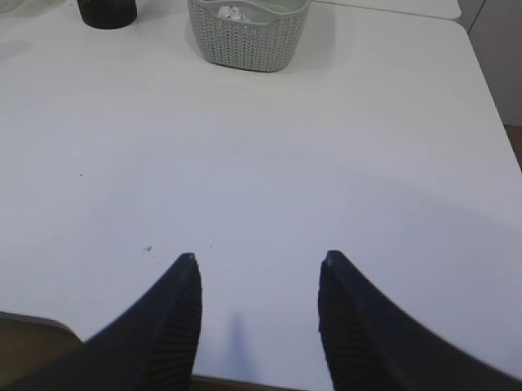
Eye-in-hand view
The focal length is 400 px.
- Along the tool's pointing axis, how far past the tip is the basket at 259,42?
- About 42.0 cm
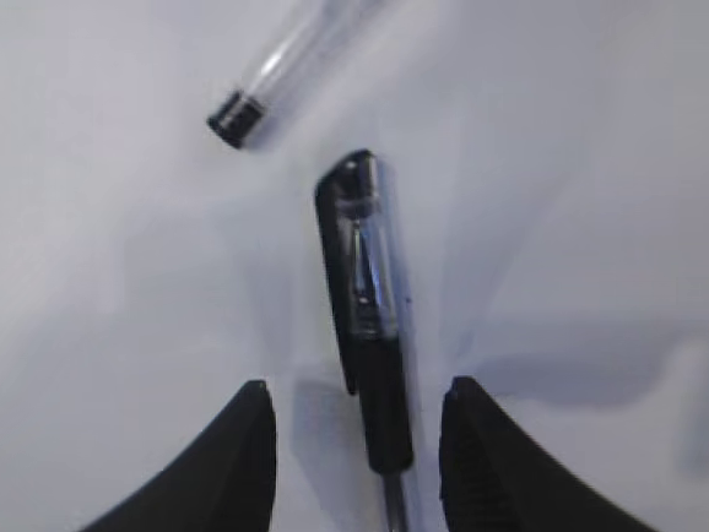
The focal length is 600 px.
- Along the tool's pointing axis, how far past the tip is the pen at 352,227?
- About 1.3 cm
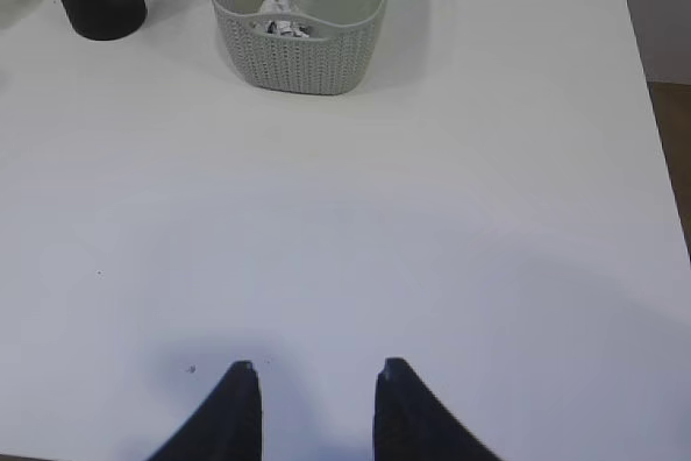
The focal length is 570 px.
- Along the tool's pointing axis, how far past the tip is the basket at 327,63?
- About 43.1 cm
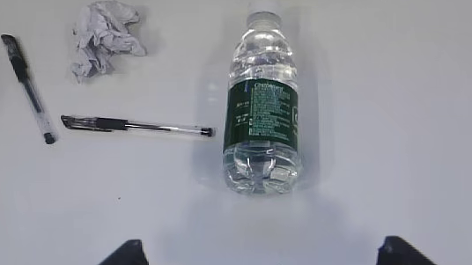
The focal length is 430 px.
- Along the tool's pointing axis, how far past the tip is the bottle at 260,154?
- About 19.8 cm
